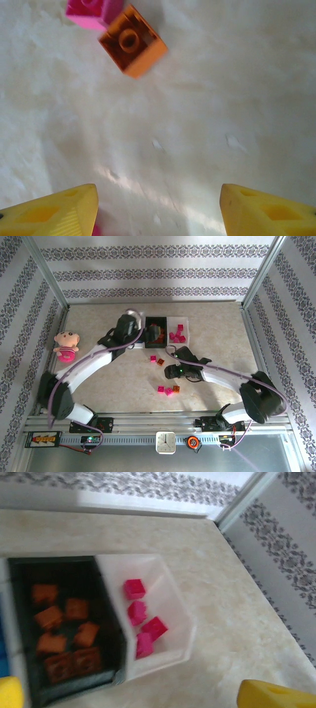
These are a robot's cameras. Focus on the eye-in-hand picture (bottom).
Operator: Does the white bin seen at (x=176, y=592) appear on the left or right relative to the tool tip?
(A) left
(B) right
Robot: B
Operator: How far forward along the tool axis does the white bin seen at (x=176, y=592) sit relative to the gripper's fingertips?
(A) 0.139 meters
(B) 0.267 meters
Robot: B
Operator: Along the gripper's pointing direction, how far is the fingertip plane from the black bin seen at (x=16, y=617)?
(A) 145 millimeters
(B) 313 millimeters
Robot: A
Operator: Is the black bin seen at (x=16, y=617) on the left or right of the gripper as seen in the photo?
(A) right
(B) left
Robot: B
